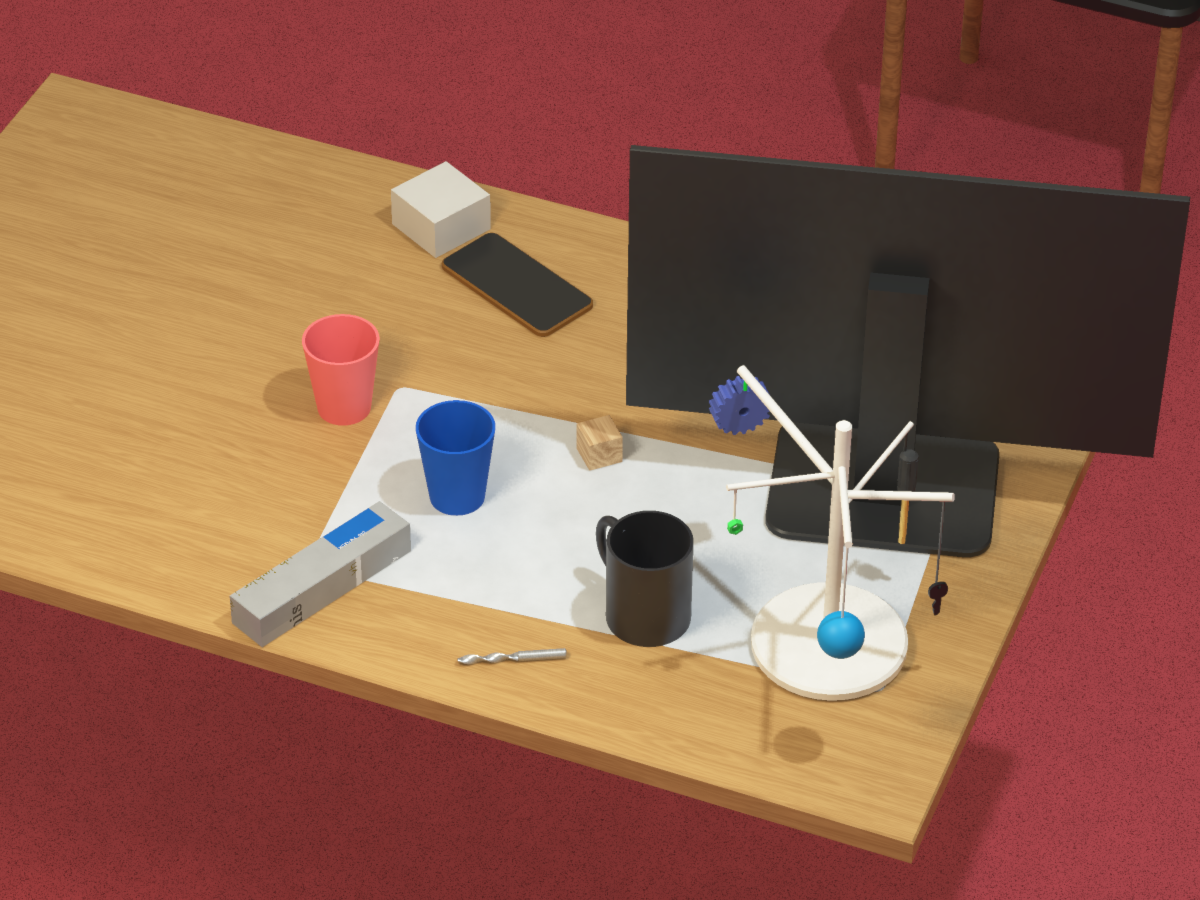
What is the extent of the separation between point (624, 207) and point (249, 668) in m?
1.024

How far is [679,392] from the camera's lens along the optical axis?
3656 mm

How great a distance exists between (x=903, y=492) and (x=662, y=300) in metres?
0.336

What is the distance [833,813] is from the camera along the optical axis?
3.399m

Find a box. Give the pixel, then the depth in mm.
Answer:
(440, 209), 3951 mm

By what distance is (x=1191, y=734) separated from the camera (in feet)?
15.138

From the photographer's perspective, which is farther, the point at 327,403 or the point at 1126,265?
the point at 327,403

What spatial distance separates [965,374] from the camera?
359.0cm

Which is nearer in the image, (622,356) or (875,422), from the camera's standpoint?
(875,422)

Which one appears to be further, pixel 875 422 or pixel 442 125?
pixel 442 125

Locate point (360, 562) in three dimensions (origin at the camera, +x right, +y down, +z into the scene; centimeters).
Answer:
(-22.8, 10.7, 359.1)

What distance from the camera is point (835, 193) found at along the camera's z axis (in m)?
3.464

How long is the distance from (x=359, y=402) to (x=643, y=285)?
35.3 cm

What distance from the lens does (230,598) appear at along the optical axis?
3.545 m

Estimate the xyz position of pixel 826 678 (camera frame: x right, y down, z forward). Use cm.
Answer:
(21.0, 21.2, 350.3)

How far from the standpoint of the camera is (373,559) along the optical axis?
11.822ft

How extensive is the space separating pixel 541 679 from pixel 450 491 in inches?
9.32

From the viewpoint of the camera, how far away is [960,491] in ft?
12.124
